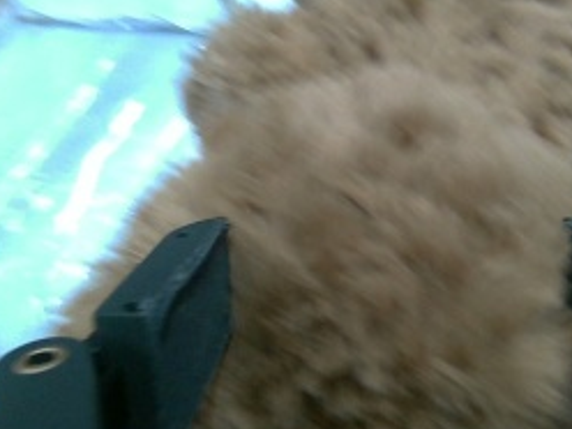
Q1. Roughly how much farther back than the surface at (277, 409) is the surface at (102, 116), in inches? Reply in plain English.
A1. by 8.9 inches

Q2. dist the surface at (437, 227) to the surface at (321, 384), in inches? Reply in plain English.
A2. About 1.4 inches.

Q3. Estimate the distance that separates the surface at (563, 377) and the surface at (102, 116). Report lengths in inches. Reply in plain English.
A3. About 11.7 inches, straight-line.

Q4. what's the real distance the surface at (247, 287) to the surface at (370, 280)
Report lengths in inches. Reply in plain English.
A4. My estimate is 0.9 inches.

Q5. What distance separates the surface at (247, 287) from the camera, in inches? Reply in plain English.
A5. About 3.8 inches from the camera.

